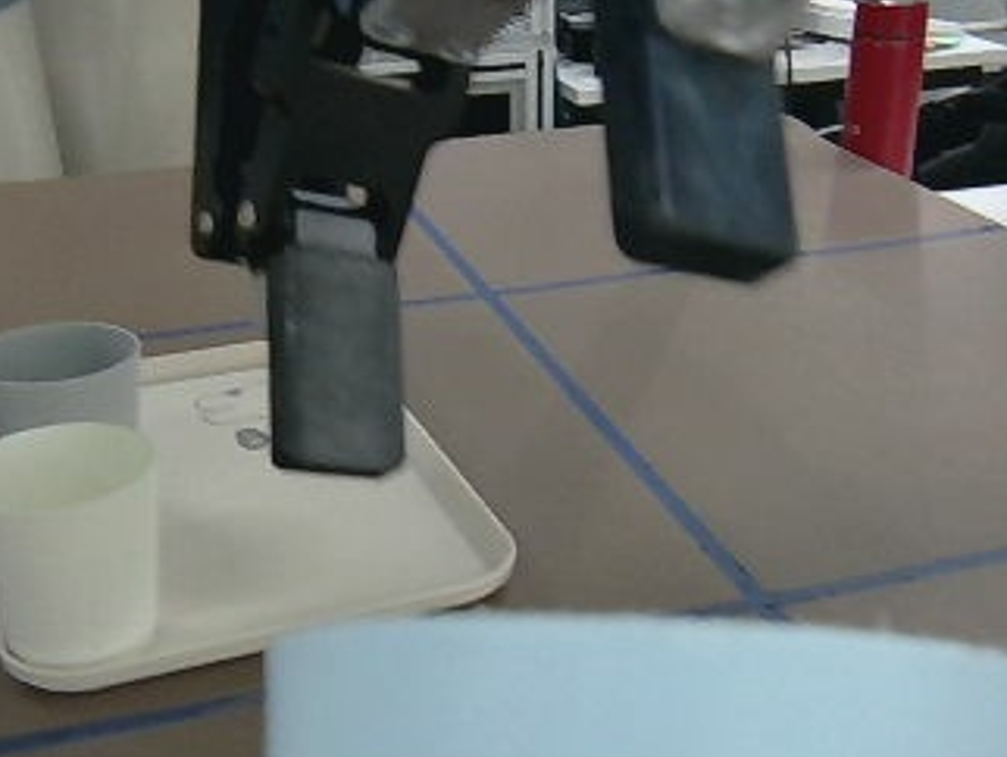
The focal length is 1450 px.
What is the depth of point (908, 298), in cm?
93.7
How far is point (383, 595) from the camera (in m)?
0.626
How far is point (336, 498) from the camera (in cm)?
70.8
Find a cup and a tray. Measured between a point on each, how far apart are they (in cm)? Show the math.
Cup: at (57, 498), depth: about 58.6 cm
Tray: at (273, 552), depth: about 66.1 cm
Gap across the image: about 8.1 cm
Depth gap = 66.1 - 58.6 = 7.5 cm
Total distance = sqrt(gap across the image^2 + depth gap^2) = sqrt(8.1^2 + 7.5^2) = 11.0 cm
